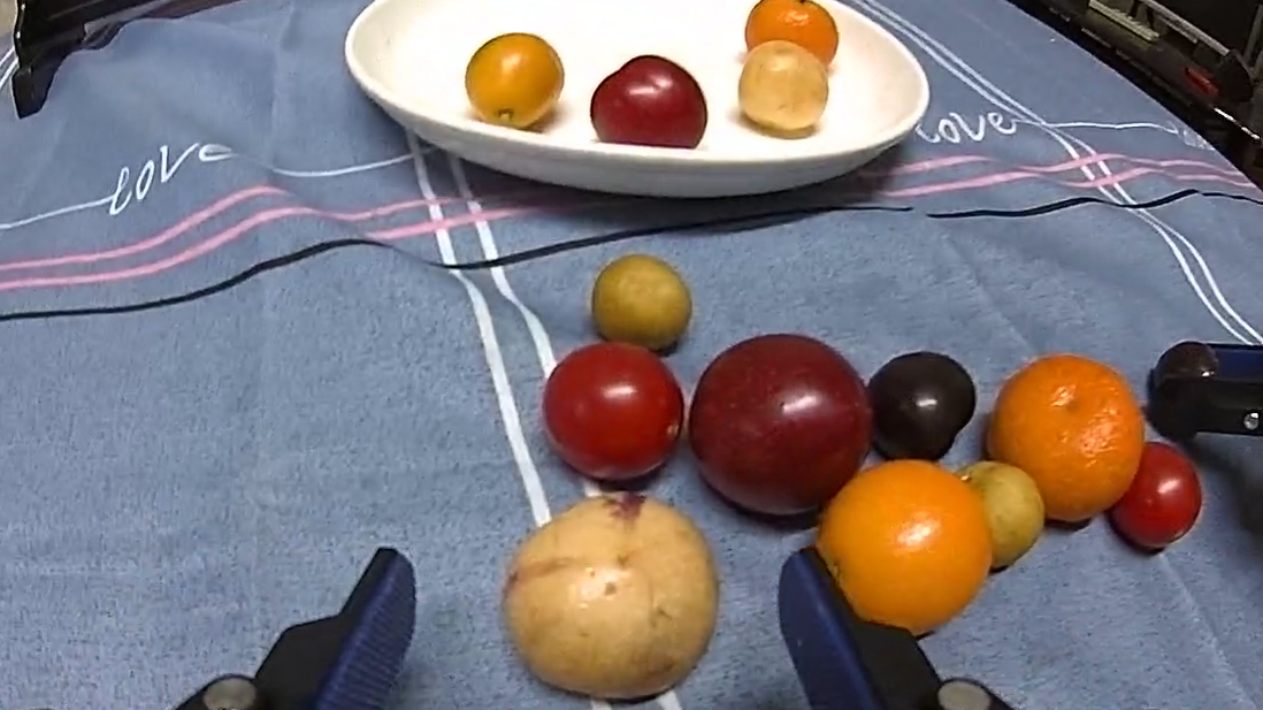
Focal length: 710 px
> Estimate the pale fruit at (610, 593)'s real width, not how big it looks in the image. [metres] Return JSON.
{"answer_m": 0.039}
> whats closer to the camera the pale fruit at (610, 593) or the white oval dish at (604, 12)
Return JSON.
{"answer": "pale fruit"}
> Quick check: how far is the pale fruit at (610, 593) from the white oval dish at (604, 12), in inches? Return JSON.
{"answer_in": 13.0}
